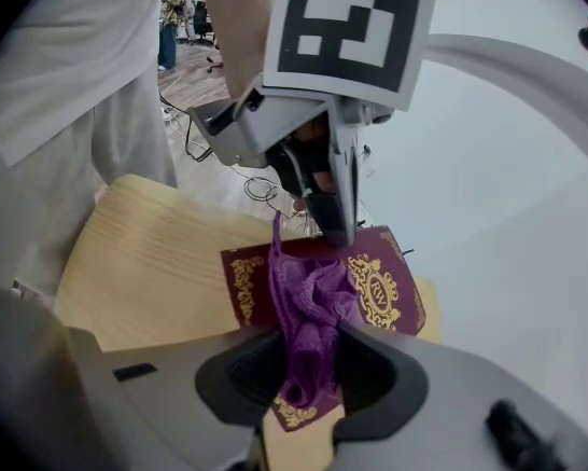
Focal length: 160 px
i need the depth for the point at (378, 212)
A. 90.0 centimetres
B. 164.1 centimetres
A. 90.0 centimetres
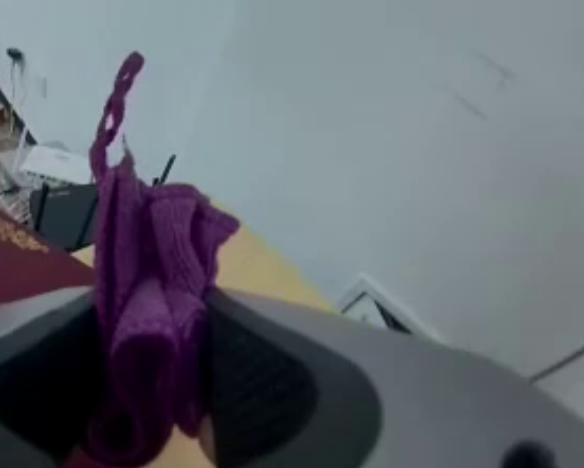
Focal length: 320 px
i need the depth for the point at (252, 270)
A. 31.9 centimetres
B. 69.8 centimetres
A. 31.9 centimetres
